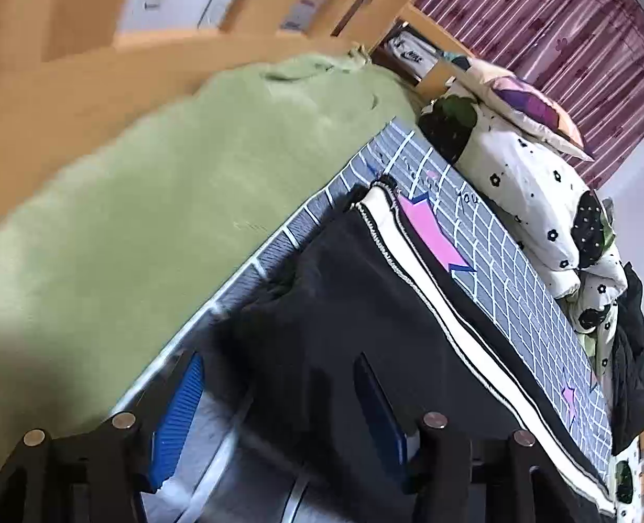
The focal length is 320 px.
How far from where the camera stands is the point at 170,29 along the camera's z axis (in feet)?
0.58

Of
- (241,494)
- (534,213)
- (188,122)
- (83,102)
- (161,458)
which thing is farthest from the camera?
(534,213)

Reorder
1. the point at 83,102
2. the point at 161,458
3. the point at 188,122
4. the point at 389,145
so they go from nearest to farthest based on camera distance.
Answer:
the point at 161,458
the point at 83,102
the point at 188,122
the point at 389,145

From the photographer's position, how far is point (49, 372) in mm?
74

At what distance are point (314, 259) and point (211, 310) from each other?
0.07 m

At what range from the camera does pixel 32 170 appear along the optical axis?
122 mm

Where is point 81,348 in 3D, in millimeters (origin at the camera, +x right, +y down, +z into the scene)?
(-84, 30, 87)

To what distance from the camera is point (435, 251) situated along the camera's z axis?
13.36 inches

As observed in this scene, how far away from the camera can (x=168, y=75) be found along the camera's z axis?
20.0 centimetres

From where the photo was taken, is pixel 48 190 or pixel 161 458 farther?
pixel 48 190

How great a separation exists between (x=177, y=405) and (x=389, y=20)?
40.05 inches

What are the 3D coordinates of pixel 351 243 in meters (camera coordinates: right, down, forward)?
(0.018, -0.011, 0.199)

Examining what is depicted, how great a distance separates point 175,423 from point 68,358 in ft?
0.16

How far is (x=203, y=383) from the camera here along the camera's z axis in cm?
11.2

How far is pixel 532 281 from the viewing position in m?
0.55

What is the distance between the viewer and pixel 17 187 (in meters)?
0.12

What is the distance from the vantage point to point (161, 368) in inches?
4.13

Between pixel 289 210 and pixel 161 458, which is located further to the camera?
pixel 289 210

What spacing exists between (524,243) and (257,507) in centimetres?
71.5

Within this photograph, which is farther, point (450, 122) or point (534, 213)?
point (450, 122)

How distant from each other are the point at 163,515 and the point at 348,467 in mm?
75

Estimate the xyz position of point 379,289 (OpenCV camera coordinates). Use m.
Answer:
(0.034, 0.016, 0.185)
